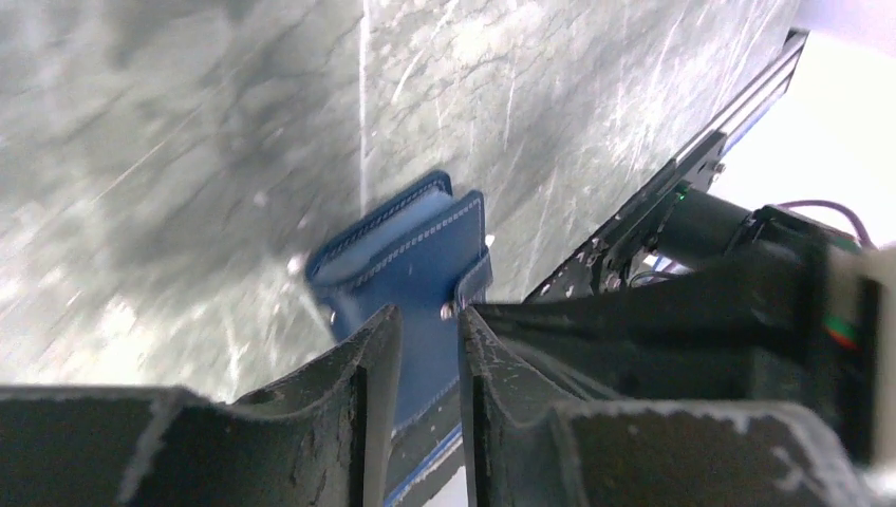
how far ahead along the gripper direction is the card holder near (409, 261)
26 millimetres
